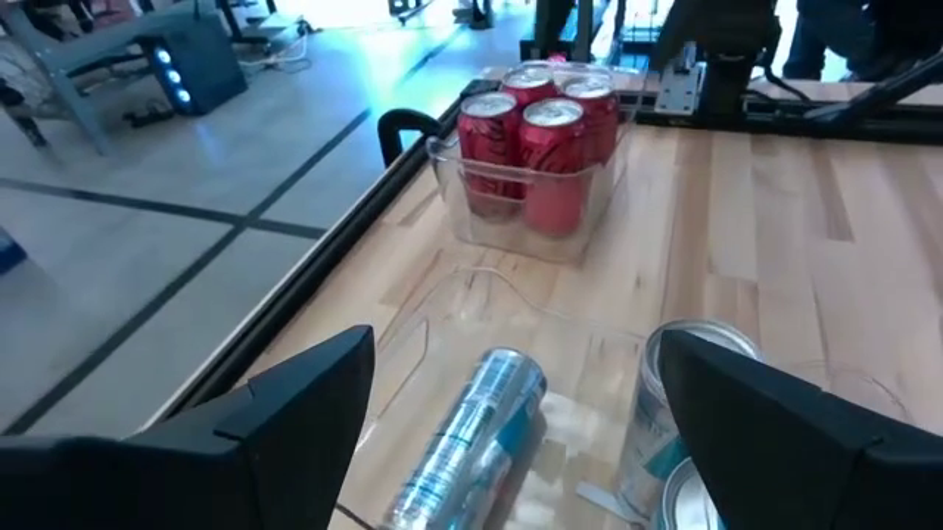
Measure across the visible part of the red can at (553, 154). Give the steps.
Actual size ≈ 13.1 cm
Edge pixels: (551, 99), (557, 236)
Apparent size = √((557 − 551)² + (236 − 99)²) = 137 px
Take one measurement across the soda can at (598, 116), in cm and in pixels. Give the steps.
Actual size ≈ 8.5 cm
Edge pixels: (583, 77), (612, 153)
Apparent size = √((612 − 583)² + (153 − 77)²) = 81 px
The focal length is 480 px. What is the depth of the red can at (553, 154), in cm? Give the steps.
Distance from the camera = focal length × actual size / apparent size = 480 × 13.1 / 137 = 45.9 cm
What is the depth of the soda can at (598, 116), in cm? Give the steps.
Distance from the camera = focal length × actual size / apparent size = 480 × 8.5 / 81 = 50.4 cm
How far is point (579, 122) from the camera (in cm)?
43.5
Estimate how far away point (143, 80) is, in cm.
319.9
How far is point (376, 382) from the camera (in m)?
0.391
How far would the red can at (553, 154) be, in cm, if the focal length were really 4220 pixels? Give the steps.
Distance from the camera = focal length × actual size / apparent size = 4220 × 13.1 / 137 = 403.5 cm
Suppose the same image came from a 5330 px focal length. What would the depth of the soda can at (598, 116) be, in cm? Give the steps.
Distance from the camera = focal length × actual size / apparent size = 5330 × 8.5 / 81 = 559.3 cm
